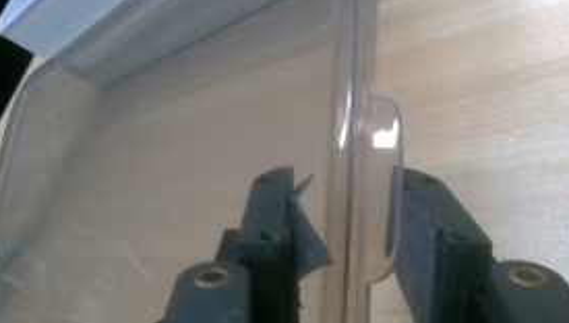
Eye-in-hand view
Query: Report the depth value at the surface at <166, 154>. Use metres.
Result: About 0.247 m.
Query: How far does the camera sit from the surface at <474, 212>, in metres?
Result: About 0.126 m.
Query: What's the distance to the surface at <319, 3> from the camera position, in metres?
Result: About 0.210 m.
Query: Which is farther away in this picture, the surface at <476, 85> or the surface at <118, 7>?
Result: The surface at <118, 7>.
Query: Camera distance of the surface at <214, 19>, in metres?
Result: About 0.262 m.
